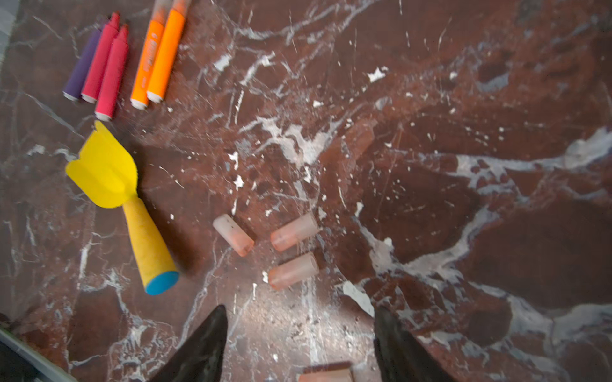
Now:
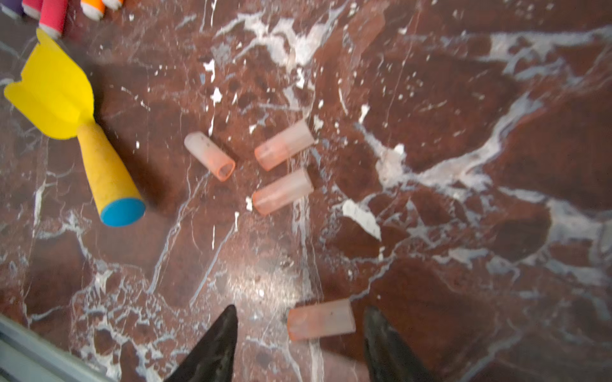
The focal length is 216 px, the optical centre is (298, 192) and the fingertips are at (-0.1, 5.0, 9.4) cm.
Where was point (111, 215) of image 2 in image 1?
[153, 287]
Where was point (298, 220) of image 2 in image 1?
[306, 295]
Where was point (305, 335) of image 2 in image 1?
out of view
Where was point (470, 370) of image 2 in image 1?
out of view
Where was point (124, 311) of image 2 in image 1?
[155, 364]
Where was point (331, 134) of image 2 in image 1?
[333, 224]
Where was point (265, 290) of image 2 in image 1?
[278, 355]
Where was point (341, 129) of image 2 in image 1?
[340, 220]
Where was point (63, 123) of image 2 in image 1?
[111, 194]
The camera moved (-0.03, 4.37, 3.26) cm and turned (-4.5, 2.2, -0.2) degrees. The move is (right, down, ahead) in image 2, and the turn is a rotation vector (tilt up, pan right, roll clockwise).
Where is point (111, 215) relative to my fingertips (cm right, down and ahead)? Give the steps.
Same point in image 1: (153, 287)
Lens distortion: small, but non-square pixels can throw off triangulation
Depth by eye ≈ 14.3 cm
Right of the camera = (x − centre x) × depth / focal length = (111 − 298) × 14.3 / 216 = -12.4 cm
Down from the camera = (y − centre y) × depth / focal length = (215 − 192) × 14.3 / 216 = 1.5 cm
From the fingertips = (right, down, depth) − fingertips = (-12.4, 1.5, 14.3) − (-0.1, 5.0, 9.4) = (-12.3, -3.5, 4.9) cm
Is that point where the fingertips would close? no
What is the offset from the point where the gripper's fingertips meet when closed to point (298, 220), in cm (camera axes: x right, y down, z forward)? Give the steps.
Same point in image 1: (306, 295)
Lens distortion: small, but non-square pixels can throw off triangulation
Depth by eye ≈ 13.6 cm
Right of the camera ≈ 0.0 cm
Down from the camera ≈ 1.6 cm
From the fingertips = (right, down, depth) − fingertips = (0.0, 1.6, 13.6) − (-0.1, 5.0, 9.4) = (0.1, -3.4, 4.2) cm
Is that point where the fingertips would close? no
